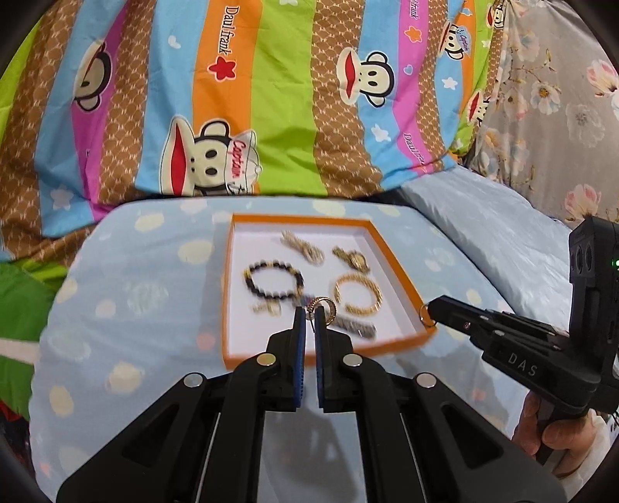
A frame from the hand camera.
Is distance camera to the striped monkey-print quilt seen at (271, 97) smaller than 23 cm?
no
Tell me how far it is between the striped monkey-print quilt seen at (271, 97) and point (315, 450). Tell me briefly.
Estimated: 58.9 cm.
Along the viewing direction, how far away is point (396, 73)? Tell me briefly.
Approximately 53.5 cm.
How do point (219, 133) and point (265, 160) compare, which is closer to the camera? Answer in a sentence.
Point (219, 133) is the nearer one.
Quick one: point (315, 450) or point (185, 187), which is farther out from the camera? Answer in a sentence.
Point (185, 187) is further.
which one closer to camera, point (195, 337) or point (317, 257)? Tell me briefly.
Should be point (195, 337).
